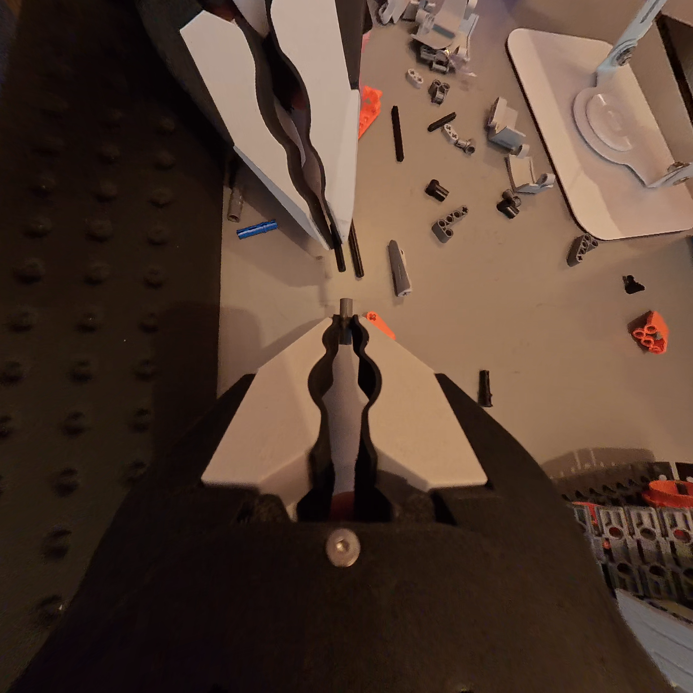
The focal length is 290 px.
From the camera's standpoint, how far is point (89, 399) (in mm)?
121

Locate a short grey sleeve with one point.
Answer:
(345,309)

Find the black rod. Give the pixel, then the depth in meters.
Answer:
(339, 258), 0.164 meters

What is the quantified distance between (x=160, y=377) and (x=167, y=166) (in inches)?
4.28

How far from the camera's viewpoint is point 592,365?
221 mm

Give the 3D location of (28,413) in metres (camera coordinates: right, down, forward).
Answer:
(-0.125, 0.026, 0.115)

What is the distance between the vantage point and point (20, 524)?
0.11 meters

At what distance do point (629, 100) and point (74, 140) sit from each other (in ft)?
1.58

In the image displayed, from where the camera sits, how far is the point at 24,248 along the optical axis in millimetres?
126

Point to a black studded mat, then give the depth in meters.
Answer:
[94,262], 0.132 meters

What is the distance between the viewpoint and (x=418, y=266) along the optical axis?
0.659 feet

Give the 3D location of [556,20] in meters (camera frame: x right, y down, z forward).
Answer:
(0.223, -0.347, 0.309)

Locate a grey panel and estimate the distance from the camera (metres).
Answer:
[398,268], 0.187 metres

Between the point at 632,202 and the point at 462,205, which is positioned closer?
the point at 462,205

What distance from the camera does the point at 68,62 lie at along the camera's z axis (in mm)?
147

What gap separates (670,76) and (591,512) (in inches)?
20.51

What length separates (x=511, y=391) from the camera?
0.20 m

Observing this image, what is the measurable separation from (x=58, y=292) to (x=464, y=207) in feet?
0.79

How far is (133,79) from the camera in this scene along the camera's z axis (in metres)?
0.15

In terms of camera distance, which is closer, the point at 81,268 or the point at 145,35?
the point at 81,268

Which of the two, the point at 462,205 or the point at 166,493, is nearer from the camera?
the point at 166,493

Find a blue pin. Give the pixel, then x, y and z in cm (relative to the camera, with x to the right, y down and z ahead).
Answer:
(257, 229), at (-5.3, -6.9, 17.2)
